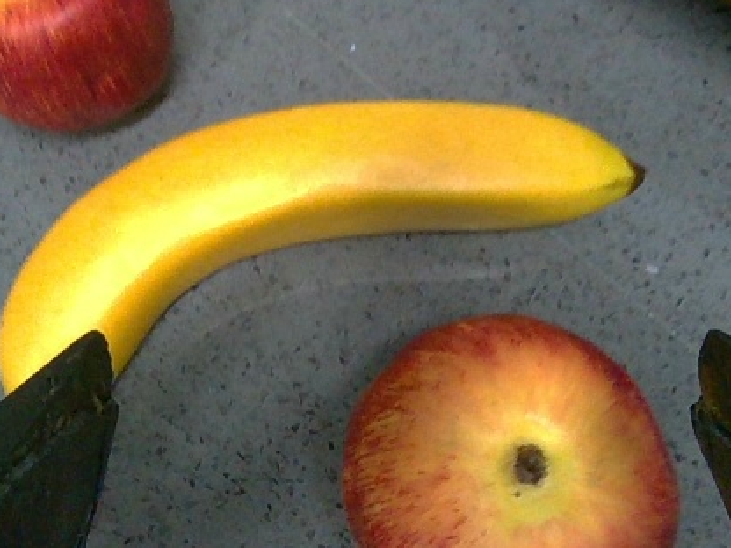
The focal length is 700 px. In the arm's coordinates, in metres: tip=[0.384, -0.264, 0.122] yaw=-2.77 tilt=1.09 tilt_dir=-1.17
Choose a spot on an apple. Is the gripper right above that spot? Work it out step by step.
Apple: at (510, 478)
Spot straight below the gripper: (378, 421)
Error right in the image ≈ 0.024 m
Error up in the image ≈ -0.012 m
Image right, in the arm's axes = (cos(yaw), sin(yaw)) = (cos(-2.77), sin(-2.77)) = (-0.932, -0.363)
Image up, in the arm's axes = (-sin(yaw), cos(yaw)) = (0.363, -0.932)
Move = error right * image right + error up * image up = 0.024 * (-0.932, -0.363) + (-0.012) * (0.363, -0.932) = (-0.027, 0.002) m
Target = tip + move = (0.384, -0.264) + (-0.027, 0.002) = (0.357, -0.262) m
Length of the move = sqrt((-0.027)^2 + 0.002^2) = 0.027 m
Lined up (within 0.02 m)? 0.027 >= 0.02, so no
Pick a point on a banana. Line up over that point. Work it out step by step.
Banana: at (241, 188)
Spot straight below the gripper: (378, 421)
Error right in the image ≈ -0.034 m
Error up in the image ≈ 0.066 m
Image right, in the arm's axes = (cos(yaw), sin(yaw)) = (cos(-2.77), sin(-2.77)) = (-0.932, -0.363)
Image up, in the arm's axes = (-sin(yaw), cos(yaw)) = (0.363, -0.932)
Move = error right * image right + error up * image up = -0.034 * (-0.932, -0.363) + 0.066 * (0.363, -0.932) = (0.056, -0.049) m
Target = tip + move = (0.384, -0.264) + (0.056, -0.049) = (0.440, -0.313) m
Length of the move = sqrt(0.056^2 + (-0.049)^2) = 0.074 m
Lined up already (within 0.02 m)? 0.074 >= 0.02, so no
